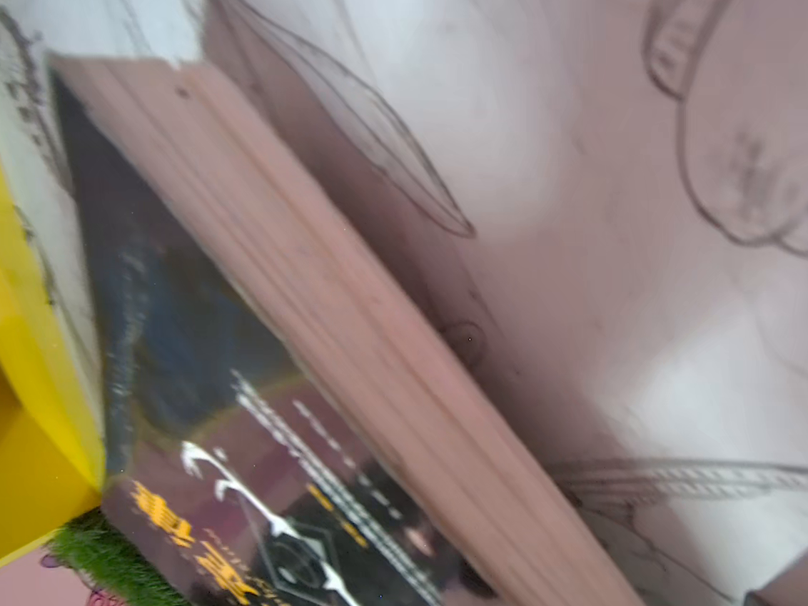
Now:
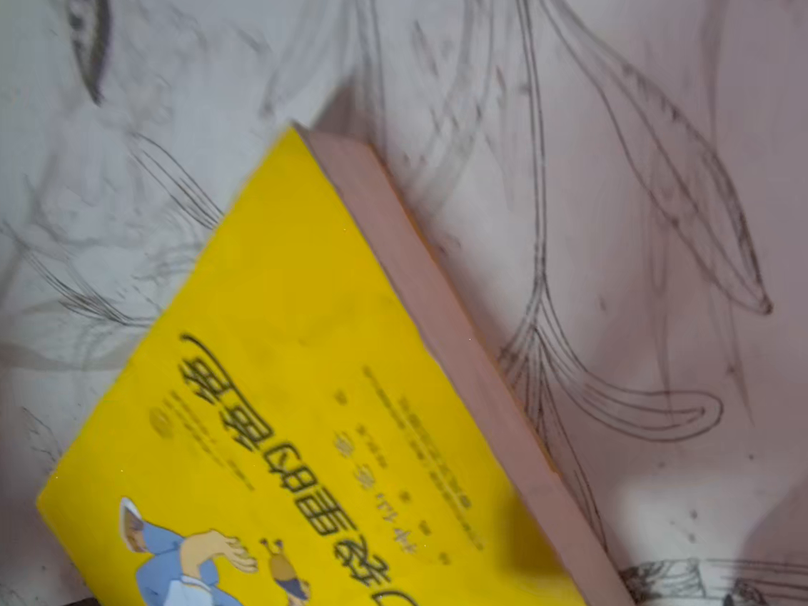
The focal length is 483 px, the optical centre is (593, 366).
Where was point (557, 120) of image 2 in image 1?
[283, 108]
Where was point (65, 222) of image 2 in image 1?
hidden
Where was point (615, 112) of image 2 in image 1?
[309, 85]
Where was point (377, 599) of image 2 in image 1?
moved
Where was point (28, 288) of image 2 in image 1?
hidden
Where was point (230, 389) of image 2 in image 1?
moved
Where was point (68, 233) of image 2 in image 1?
hidden
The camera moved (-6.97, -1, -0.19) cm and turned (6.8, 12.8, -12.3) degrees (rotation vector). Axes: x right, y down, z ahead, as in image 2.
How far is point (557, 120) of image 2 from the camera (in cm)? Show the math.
Same point in image 1: (283, 108)
Lens distortion: small, but non-square pixels can throw off triangulation
Estimated depth ≈ 9.5 cm
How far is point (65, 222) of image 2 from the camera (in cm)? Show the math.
Same point in image 1: hidden, so can't triangulate
Estimated depth ≈ 17.4 cm
